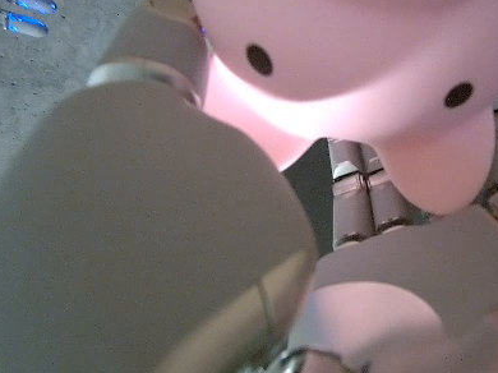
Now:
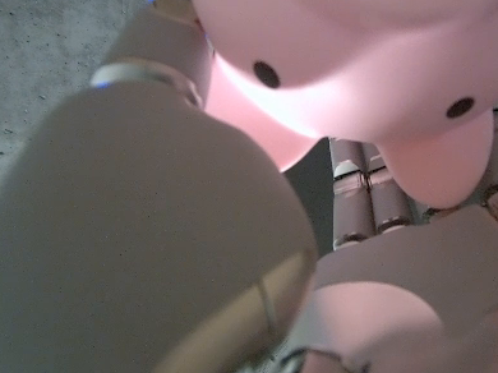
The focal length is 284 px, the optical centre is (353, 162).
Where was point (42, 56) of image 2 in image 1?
[36, 122]
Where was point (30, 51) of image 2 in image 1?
[24, 118]
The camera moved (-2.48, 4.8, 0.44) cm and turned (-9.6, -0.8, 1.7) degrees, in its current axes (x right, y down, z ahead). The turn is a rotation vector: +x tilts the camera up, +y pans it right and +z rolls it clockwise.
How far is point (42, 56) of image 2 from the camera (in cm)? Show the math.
In image 1: (36, 122)
Lens distortion: small, but non-square pixels can throw off triangulation
Depth by eye ≈ 63.8 cm
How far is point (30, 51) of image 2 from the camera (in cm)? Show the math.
In image 1: (24, 118)
Lens distortion: small, but non-square pixels can throw off triangulation
Depth by eye ≈ 62.0 cm
